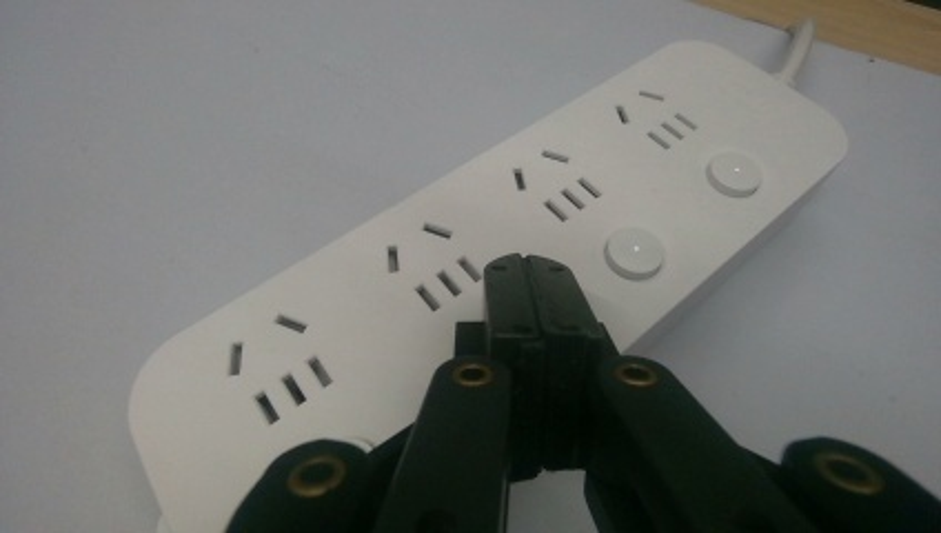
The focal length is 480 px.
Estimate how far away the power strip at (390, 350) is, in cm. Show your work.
Real size: about 20.5 cm
Endpoints: (155, 488), (815, 104)
Size in pixels = sqrt((815 - 155)^2 + (488 - 104)^2) = 764 px
Depth = focal length * real size / size in pixels = 480 * 20.5 / 764 = 12.9 cm
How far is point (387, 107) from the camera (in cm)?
19.7
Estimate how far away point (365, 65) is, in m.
0.211
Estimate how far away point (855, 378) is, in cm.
14.1
